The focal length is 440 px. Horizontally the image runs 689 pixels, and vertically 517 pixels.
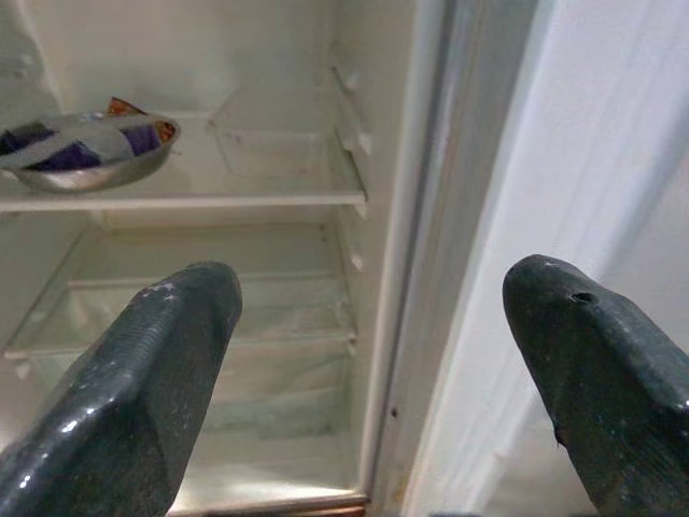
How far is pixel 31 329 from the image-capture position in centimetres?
50.1

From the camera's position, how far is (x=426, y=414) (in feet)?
1.174

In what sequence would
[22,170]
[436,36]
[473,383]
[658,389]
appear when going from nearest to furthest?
[658,389]
[436,36]
[473,383]
[22,170]

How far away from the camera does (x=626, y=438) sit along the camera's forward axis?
0.063m

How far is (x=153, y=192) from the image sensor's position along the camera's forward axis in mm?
388

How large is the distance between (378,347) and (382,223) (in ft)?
0.390

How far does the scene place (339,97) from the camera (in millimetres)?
445

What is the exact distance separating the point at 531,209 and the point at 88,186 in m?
0.351

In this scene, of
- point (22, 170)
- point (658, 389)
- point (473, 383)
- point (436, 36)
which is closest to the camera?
point (658, 389)

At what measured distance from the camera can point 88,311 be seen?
0.585 m

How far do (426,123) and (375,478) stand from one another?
41.3 centimetres

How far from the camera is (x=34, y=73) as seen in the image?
20.60 inches

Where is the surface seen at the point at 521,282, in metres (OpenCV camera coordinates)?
(0.038, 0.005, 0.093)

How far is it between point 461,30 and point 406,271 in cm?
15.9

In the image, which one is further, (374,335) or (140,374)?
(374,335)

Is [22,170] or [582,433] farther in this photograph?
[22,170]

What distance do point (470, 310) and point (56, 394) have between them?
9.06 inches

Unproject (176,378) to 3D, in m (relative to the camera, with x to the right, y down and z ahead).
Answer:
(-0.026, 0.019, 0.068)

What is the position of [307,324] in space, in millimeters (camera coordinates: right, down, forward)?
(-45, 77, 515)

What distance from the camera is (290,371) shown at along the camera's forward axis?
55.6 cm

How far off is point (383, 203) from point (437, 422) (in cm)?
17.7

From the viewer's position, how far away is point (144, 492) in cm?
6.3

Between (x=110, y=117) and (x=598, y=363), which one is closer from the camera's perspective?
(x=598, y=363)
